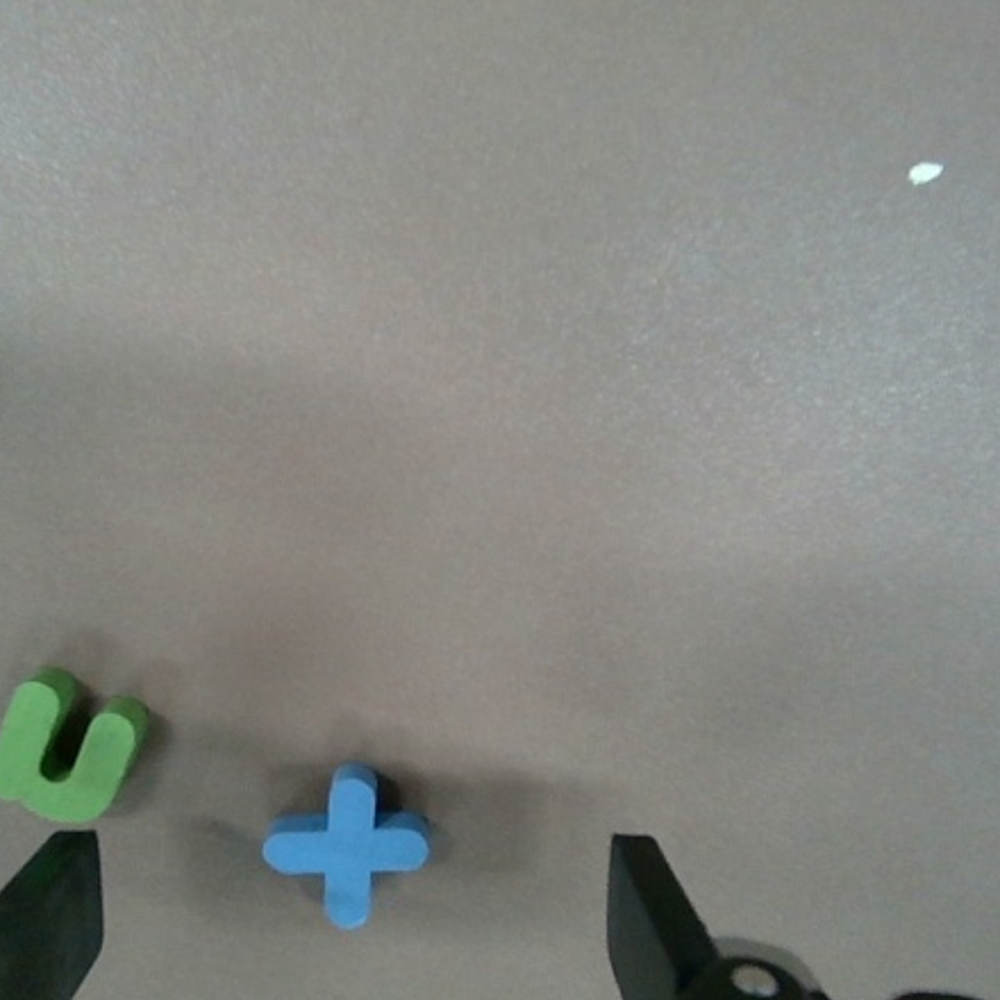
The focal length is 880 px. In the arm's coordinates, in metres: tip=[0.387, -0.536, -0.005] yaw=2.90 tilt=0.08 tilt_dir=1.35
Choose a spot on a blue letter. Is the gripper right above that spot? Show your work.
Blue letter: at (346, 844)
Spot straight below the gripper: (354, 886)
Offset right in the image ≈ 0.000 m
Offset up in the image ≈ 0.010 m
Image right, in the arm's axes = (cos(yaw), sin(yaw)) = (cos(2.90), sin(2.90)) = (-0.971, 0.239)
Image up, in the arm's axes = (-sin(yaw), cos(yaw)) = (-0.239, -0.971)
Move = offset right · image right + offset up · image up = 0.000 · (-0.971, 0.239) + 0.010 · (-0.239, -0.971) = (-0.002, -0.010) m
Goal = tip + move = (0.387, -0.536) + (-0.002, -0.010) = (0.385, -0.546) m
Length of the move = √((-0.002)² + (-0.010)²) = 0.010 m
Lined up (within 0.02 m)? 0.010 < 0.02, so yes
